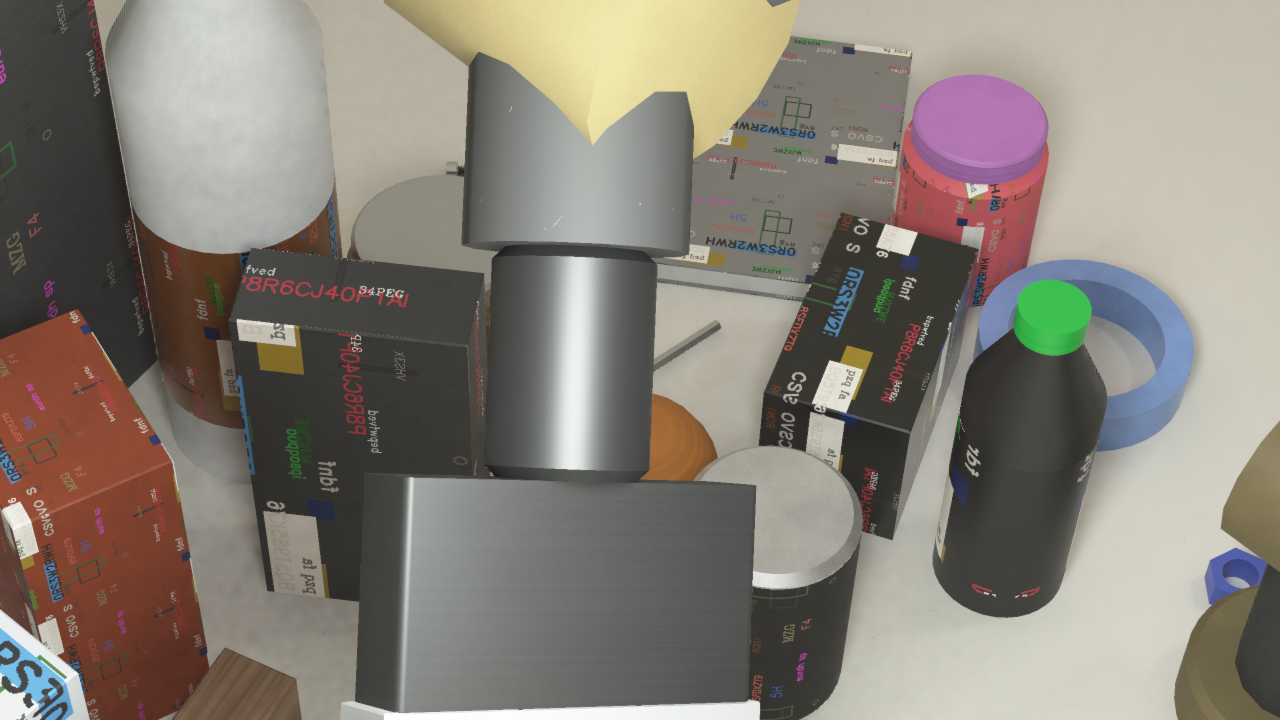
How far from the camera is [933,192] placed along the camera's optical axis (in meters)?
1.203

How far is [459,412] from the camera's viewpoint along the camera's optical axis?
102.2 cm

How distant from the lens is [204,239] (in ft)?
3.453

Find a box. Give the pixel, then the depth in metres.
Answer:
[350,398], 1.024 metres

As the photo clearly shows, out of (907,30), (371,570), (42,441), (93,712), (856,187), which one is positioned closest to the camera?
(371,570)

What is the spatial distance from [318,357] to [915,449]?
293mm

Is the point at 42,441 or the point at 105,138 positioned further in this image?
the point at 105,138

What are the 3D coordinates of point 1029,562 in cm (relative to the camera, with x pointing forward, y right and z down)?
(110.5, 17.1, 8.9)

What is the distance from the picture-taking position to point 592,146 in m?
0.609

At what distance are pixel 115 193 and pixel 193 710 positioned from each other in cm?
24.3

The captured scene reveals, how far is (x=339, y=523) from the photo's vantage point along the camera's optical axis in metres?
1.089

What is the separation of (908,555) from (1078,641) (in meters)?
0.086

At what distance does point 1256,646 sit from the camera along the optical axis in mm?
1050

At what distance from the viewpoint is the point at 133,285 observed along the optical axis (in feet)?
3.853

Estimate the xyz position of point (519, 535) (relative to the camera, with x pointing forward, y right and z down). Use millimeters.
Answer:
(614, -29, 43)

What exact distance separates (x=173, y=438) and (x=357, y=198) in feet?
0.585

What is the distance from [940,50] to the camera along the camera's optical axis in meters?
1.387

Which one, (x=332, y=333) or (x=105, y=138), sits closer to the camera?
(x=332, y=333)
